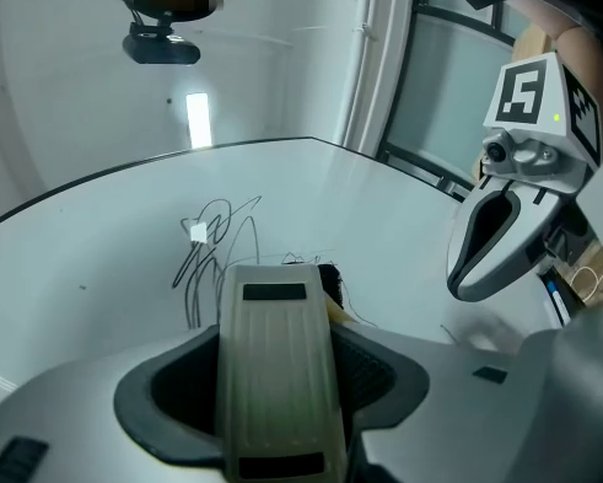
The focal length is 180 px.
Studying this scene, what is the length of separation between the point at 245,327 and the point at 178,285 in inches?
3.32

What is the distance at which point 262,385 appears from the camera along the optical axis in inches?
2.51

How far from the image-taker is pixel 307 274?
9.7 centimetres

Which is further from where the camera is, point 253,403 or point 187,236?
point 187,236

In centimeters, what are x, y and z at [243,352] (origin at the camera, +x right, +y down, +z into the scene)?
(-2.3, 4.7, 6.9)

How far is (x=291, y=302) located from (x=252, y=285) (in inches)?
0.83

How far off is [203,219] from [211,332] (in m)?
0.15

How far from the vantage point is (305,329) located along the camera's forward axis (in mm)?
79

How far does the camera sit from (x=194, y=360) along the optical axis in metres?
0.06

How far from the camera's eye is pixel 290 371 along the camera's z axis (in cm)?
6.8

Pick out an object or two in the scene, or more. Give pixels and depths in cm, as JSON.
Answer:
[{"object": "eraser", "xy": [273, 384], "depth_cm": 6.5}, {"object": "scribble", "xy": [211, 247], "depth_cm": 16.3}]

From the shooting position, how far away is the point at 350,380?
0.07 metres

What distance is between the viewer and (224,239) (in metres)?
0.18

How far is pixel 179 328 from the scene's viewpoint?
9.8 cm

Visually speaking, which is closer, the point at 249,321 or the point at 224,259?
the point at 249,321

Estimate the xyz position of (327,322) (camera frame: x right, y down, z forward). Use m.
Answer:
(0.013, 0.038, 0.083)
